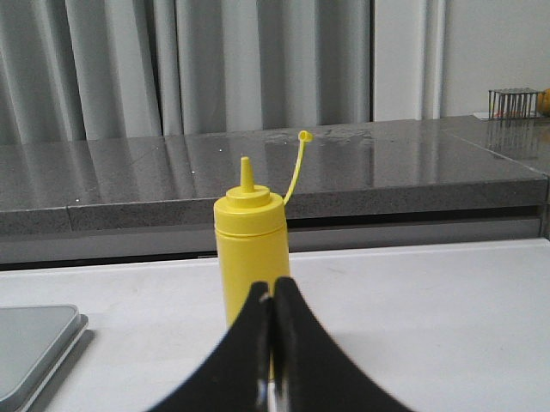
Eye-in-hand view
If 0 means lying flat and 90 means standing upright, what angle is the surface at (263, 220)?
Around 84 deg
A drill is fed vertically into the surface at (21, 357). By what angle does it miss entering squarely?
Around 4 deg
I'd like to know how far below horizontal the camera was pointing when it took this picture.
Around 19 deg
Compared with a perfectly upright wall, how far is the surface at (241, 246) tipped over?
Around 1 deg
